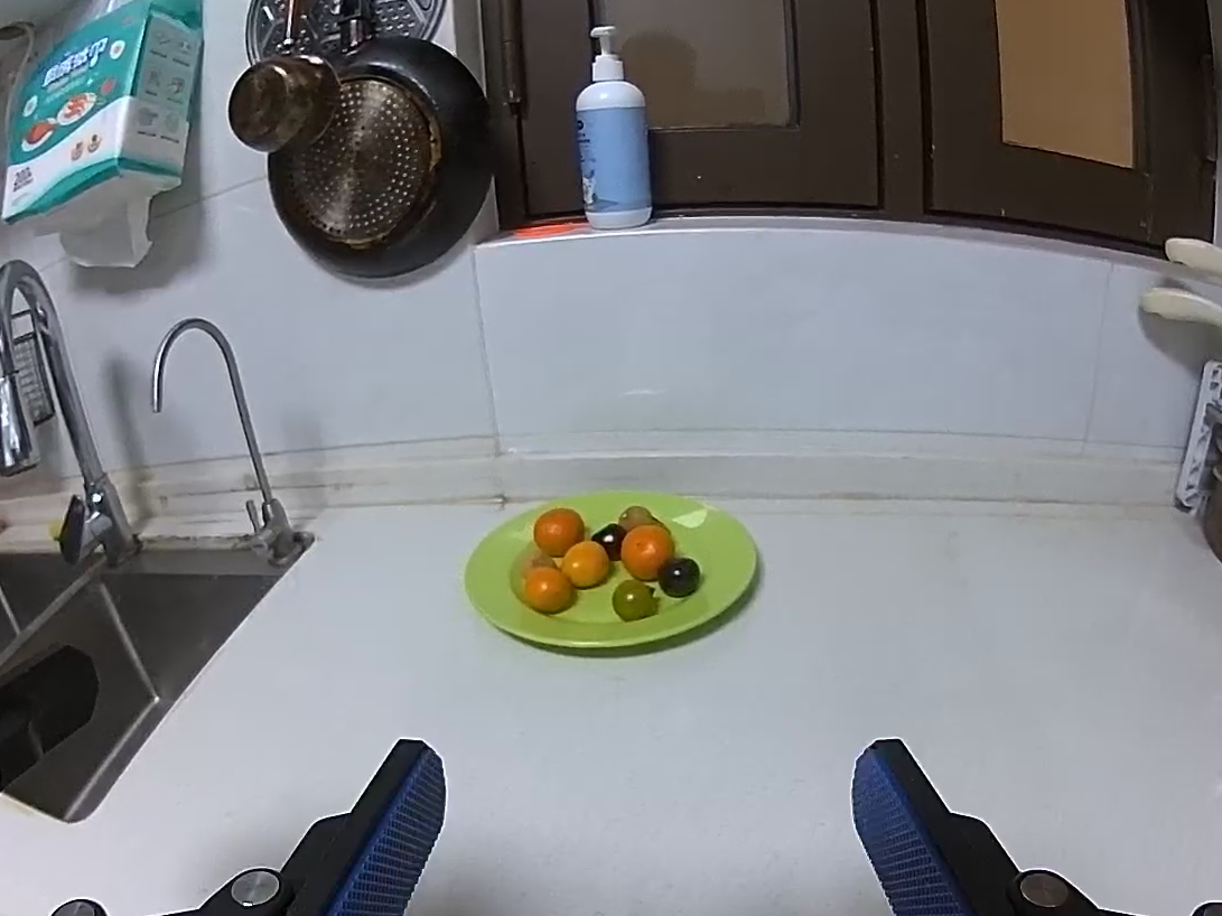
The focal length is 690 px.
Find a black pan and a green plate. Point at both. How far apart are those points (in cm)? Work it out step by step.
Black pan: at (392, 180), depth ≈ 48.1 cm
Green plate: at (709, 534), depth ≈ 54.9 cm
Difference in the image plane ≈ 39.2 cm
Depth difference = 54.9 - 48.1 = 6.8 cm
Distance = √(difference in the image plane² + depth difference²) = √(39.2² + 6.8²) = 39.8 cm
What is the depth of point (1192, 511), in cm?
56.1
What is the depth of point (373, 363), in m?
0.615
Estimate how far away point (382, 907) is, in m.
0.085
